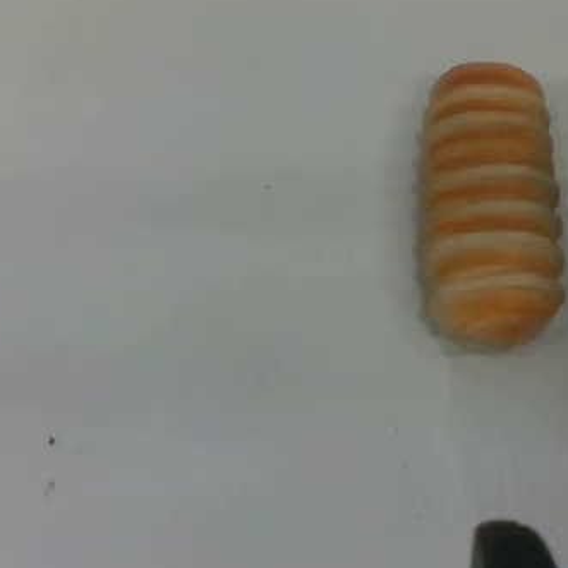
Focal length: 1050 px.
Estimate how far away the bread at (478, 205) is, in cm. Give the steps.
True span ≈ 6.3 cm
Opposite edges: (421, 208), (557, 201)
Span in pixels = √((557 - 421)² + (208 - 201)²) = 136 px
Distance from the camera = focal length × true span / span in pixels = 1050 × 6.3 / 136 = 48.6 cm
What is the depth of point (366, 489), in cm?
46.2
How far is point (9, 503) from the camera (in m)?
0.456
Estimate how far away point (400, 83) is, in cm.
55.4
